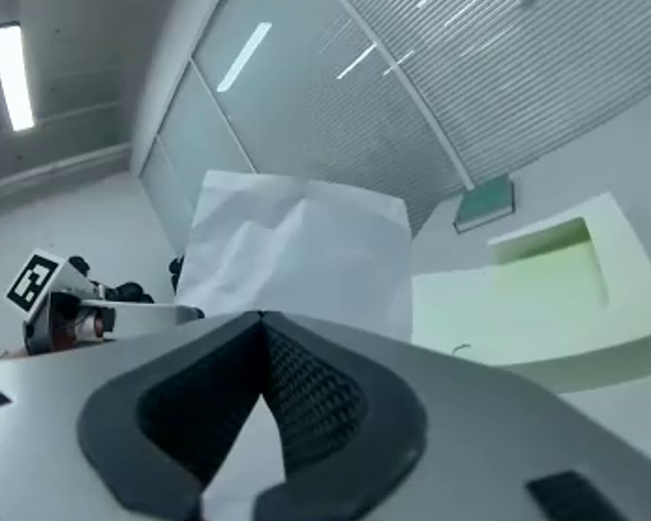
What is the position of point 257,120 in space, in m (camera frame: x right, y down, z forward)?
(-0.379, -0.798, 1.459)

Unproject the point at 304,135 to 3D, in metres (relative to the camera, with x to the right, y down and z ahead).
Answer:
(-0.093, -0.633, 1.352)

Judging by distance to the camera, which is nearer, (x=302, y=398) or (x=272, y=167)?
(x=302, y=398)

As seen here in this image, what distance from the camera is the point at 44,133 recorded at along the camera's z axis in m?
2.016

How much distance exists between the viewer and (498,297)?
1.552ft

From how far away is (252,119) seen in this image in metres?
1.478

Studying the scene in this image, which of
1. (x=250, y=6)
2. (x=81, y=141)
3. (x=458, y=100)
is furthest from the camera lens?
(x=81, y=141)

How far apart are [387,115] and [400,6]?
1.439 feet

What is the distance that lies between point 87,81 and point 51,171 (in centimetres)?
112.1

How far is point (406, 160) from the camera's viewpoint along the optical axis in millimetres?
1149

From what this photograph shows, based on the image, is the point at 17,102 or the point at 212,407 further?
the point at 17,102

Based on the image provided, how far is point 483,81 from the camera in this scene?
2.687 feet

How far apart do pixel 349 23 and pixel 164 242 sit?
318.5 cm

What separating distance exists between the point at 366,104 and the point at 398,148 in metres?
0.238

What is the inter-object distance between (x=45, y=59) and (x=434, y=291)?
11.654 ft

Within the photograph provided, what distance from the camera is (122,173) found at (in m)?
2.893

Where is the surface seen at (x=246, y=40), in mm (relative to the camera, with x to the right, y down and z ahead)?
(-401, -1190, 1190)

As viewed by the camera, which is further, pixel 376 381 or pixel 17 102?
pixel 17 102

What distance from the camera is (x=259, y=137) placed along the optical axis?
1.527 metres

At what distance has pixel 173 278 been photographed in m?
3.108

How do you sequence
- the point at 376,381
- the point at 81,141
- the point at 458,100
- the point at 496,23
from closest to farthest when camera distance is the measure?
the point at 376,381, the point at 496,23, the point at 458,100, the point at 81,141

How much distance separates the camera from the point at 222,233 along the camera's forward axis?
232 mm

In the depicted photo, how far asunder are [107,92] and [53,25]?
3.781 ft
